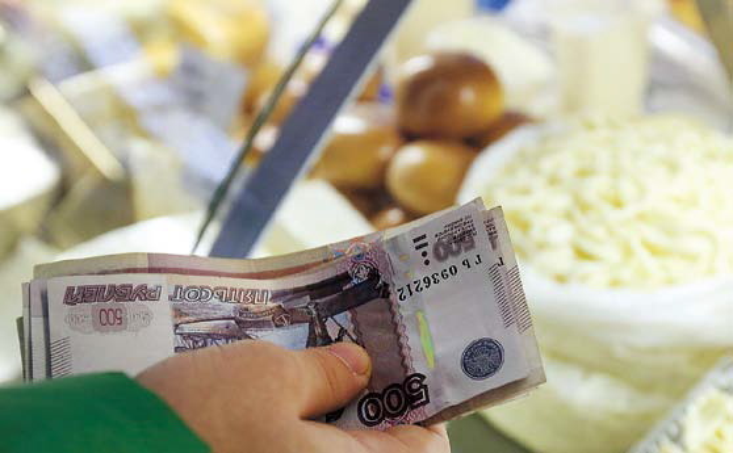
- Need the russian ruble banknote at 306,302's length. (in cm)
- That's around 14.5 cm.
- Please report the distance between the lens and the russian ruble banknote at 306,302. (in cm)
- 38.0 cm.
